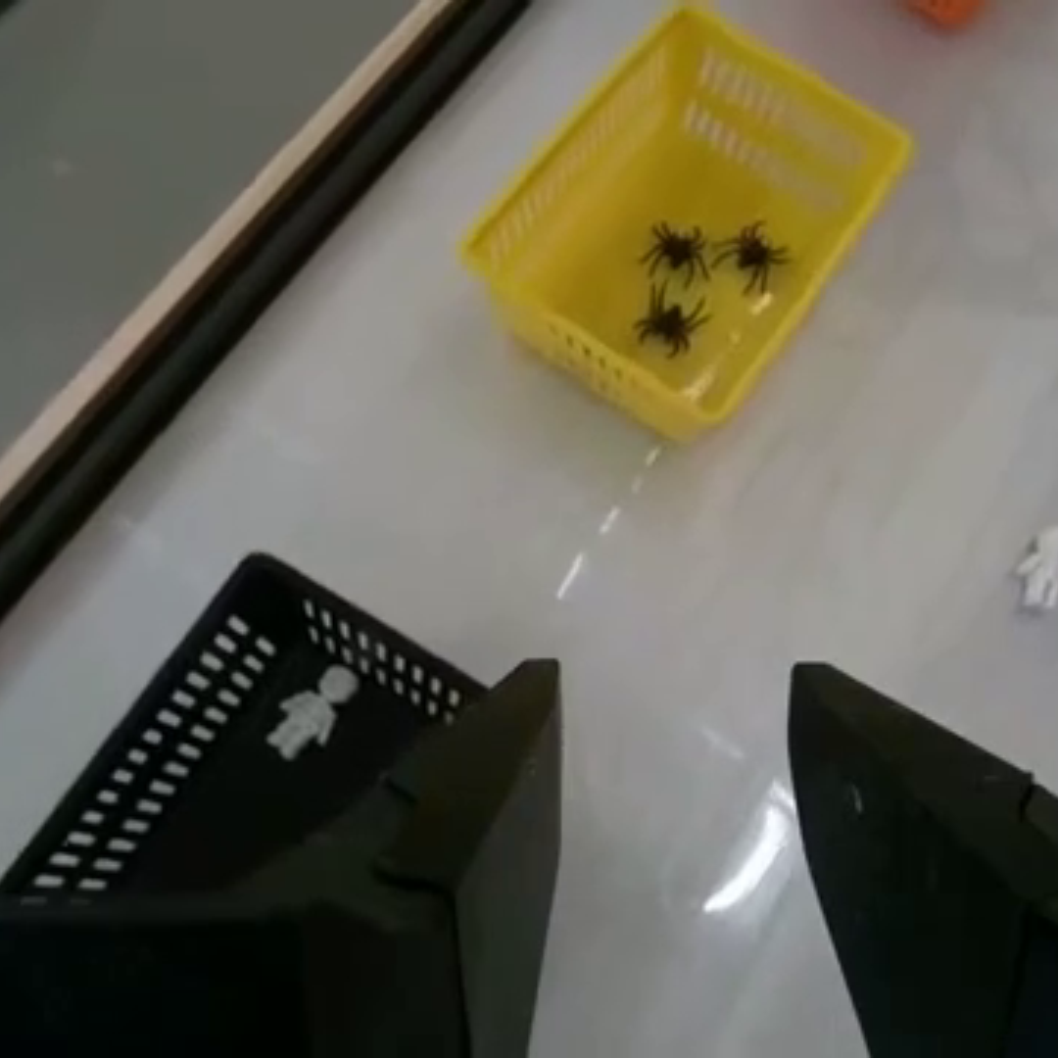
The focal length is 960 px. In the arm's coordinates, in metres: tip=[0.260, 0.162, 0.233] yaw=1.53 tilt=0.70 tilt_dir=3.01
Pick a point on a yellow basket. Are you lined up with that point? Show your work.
Yellow basket: pixel (712, 142)
Going straight down, the gripper lands at: (574, 825)
Offset right in the picture ≈ 0.056 m
Offset up in the picture ≈ 0.282 m
Picture right, in the arm's axes = (cos(yaw), sin(yaw)) = (cos(1.53), sin(1.53)) = (0.041, 0.999)
Picture up, in the arm's axes = (-sin(yaw), cos(yaw)) = (-0.999, 0.041)
Move = offset right × picture right + offset up × picture up = 0.056 × (0.041, 0.999) + 0.282 × (-0.999, 0.041) = (-0.279, 0.068) m
Goal = tip + move = (0.260, 0.162) + (-0.279, 0.068) = (-0.019, 0.230) m
Distance to move = √((-0.279)² + 0.068²) = 0.287 m
Lined up (within 0.02 m)? 0.287 ≥ 0.02, so no
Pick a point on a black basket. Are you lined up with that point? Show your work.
Black basket: pixel (189, 803)
Going straight down, the gripper lands at: (574, 825)
Offset right in the picture ≈ -0.129 m
Offset up in the picture ≈ 0.005 m
Picture right, in the arm's axes = (cos(yaw), sin(yaw)) = (cos(1.53), sin(1.53)) = (0.041, 0.999)
Picture up, in the arm's axes = (-sin(yaw), cos(yaw)) = (-0.999, 0.041)
Move = offset right × picture right + offset up × picture up = -0.129 × (0.041, 0.999) + 0.005 × (-0.999, 0.041) = (-0.010, -0.129) m
Goal = tip + move = (0.260, 0.162) + (-0.010, -0.129) = (0.250, 0.033) m
Distance to move = √((-0.010)² + (-0.129)²) = 0.129 m
Lined up (within 0.02 m)? 0.129 ≥ 0.02, so no
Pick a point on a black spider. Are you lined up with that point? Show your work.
Black spider: pixel (680, 245)
Going straight down, the gripper lands at: (574, 825)
Offset right in the picture ≈ 0.041 m
Offset up in the picture ≈ 0.231 m
Picture right, in the arm's axes = (cos(yaw), sin(yaw)) = (cos(1.53), sin(1.53)) = (0.041, 0.999)
Picture up, in the arm's axes = (-sin(yaw), cos(yaw)) = (-0.999, 0.041)
Move = offset right × picture right + offset up × picture up = 0.041 × (0.041, 0.999) + 0.231 × (-0.999, 0.041) = (-0.229, 0.050) m
Goal = tip + move = (0.260, 0.162) + (-0.229, 0.050) = (0.031, 0.212) m
Distance to move = √((-0.229)² + 0.050²) = 0.234 m
Lined up (within 0.02 m)? 0.234 ≥ 0.02, so no
